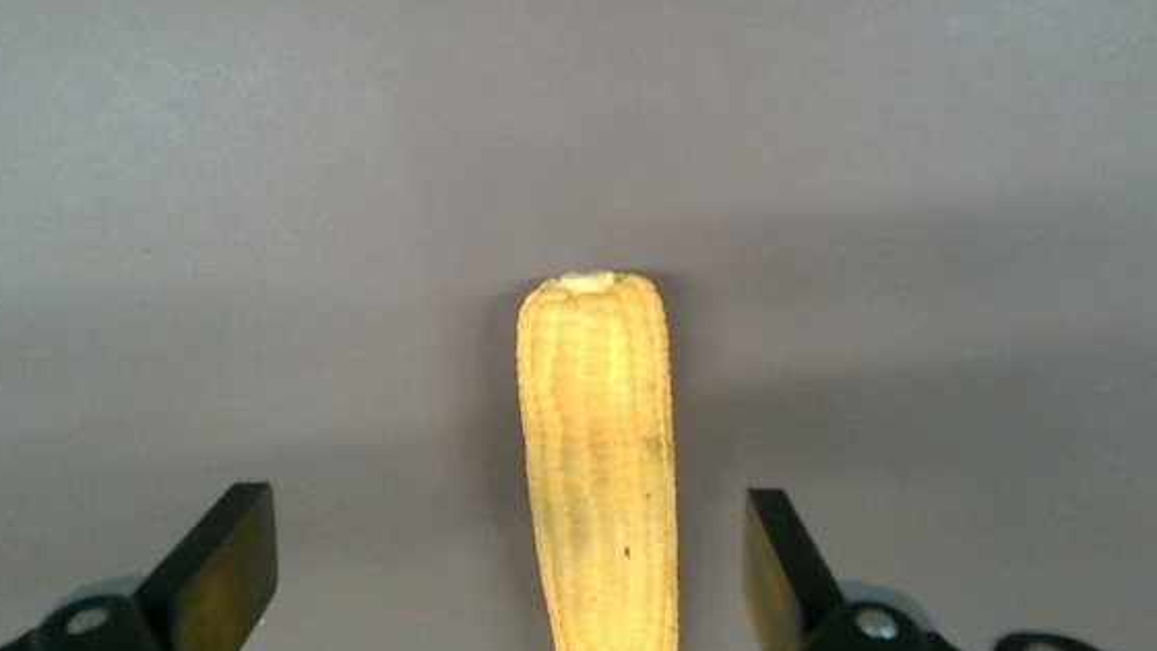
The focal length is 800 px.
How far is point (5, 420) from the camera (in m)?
0.292
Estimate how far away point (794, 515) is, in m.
0.134
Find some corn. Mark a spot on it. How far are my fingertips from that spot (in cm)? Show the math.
Where the fingertips would meet: pixel (516, 507), depth ≈ 16.4 cm
Corn: pixel (593, 337), depth ≈ 24.1 cm
Ahead = object depth − fingertip depth = 24.1 − 16.4 = 7.7 cm
Right of the fingertips ≈ 1.8 cm
Down from the fingertips ≈ -2.3 cm
Distance = √(ahead² + right² + down²) = √(7.7² + 1.8² + (-2.3)²) = 8.2 cm
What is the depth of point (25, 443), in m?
0.293
